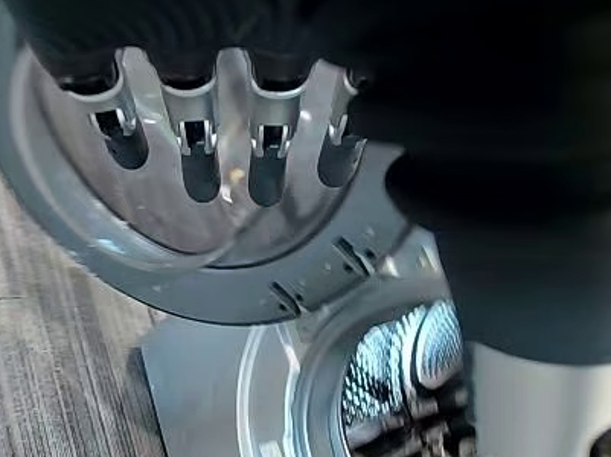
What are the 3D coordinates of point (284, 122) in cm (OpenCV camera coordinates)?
(-0.7, -3.2, 15.1)

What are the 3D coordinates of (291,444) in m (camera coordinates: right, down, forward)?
(-0.015, 0.238, 0.500)

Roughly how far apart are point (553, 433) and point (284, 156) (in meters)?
0.114

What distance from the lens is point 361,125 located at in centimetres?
7.3

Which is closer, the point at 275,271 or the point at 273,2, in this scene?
the point at 273,2

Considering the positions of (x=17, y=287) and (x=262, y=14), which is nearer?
(x=262, y=14)

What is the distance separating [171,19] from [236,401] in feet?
1.661

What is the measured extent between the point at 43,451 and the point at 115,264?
0.293m

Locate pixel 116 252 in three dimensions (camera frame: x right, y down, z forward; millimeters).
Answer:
(-181, 21, 438)

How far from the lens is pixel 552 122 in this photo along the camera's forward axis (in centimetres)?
5.9

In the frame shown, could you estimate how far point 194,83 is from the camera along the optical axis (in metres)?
0.128

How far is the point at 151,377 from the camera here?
0.631 meters

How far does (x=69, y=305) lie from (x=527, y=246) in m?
0.713

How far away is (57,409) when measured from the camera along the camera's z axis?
577 mm

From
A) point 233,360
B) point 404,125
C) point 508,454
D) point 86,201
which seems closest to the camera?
point 404,125

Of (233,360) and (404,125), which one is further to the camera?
(233,360)

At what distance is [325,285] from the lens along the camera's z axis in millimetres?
450

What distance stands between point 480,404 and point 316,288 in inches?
14.12

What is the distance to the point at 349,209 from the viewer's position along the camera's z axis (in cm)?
41.2

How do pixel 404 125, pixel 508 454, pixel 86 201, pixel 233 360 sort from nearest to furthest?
pixel 404 125 < pixel 508 454 < pixel 86 201 < pixel 233 360

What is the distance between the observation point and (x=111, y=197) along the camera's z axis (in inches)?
16.04

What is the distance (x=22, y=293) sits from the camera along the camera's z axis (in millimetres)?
624

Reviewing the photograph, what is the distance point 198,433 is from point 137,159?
483mm
